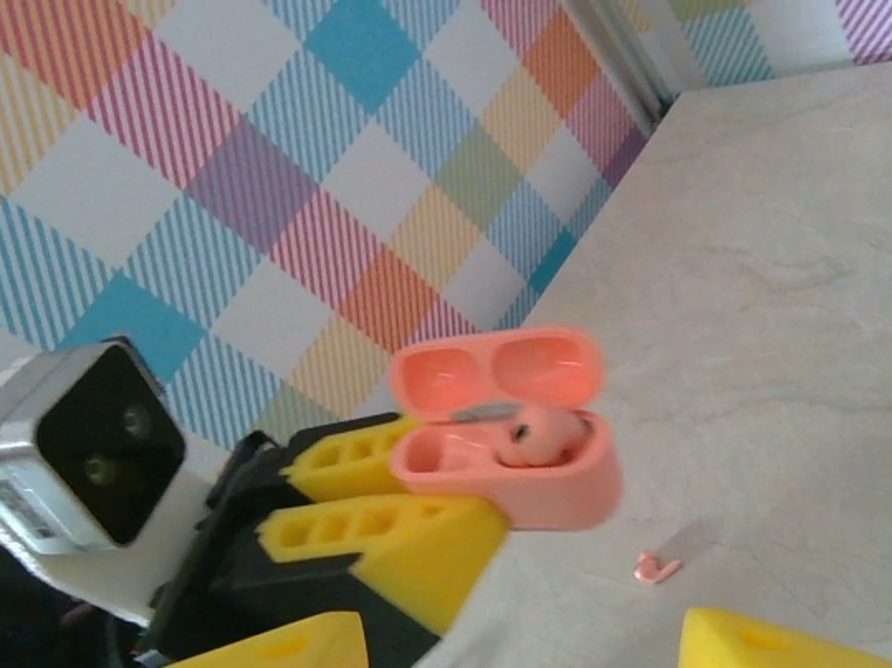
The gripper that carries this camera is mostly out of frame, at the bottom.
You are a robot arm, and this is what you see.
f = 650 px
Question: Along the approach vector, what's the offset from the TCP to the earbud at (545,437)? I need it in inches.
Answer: 2.6in

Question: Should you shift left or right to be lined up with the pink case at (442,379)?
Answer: left

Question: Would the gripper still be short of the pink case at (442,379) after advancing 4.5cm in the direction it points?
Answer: yes

